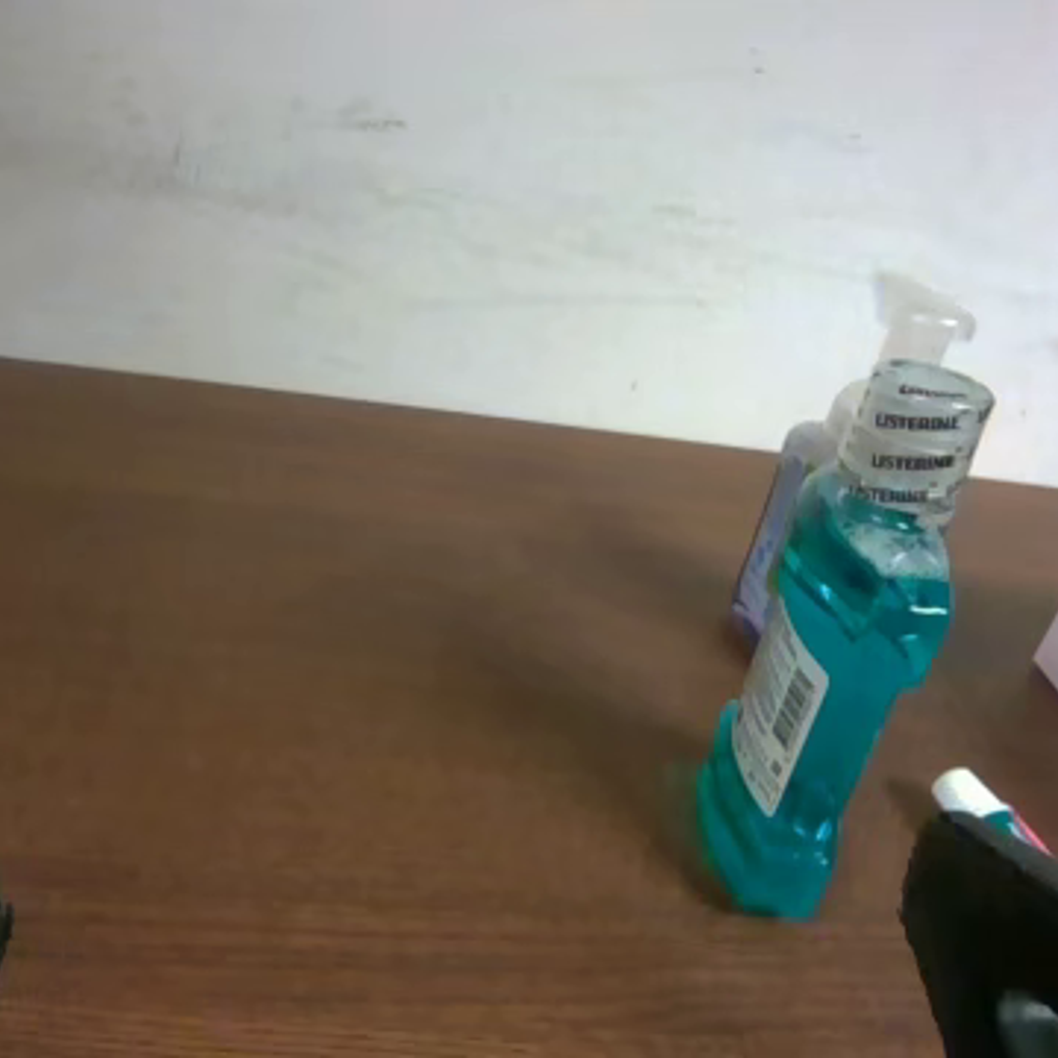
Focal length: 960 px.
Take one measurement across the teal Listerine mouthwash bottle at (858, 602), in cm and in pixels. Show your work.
Physical size ≈ 17.6 cm
Opposite edges: (752, 909), (940, 367)
Size in pixels = √((940 − 752)² + (909 − 367)²) = 574 px
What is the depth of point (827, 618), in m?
0.27
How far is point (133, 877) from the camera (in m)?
0.28
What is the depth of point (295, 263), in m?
0.58
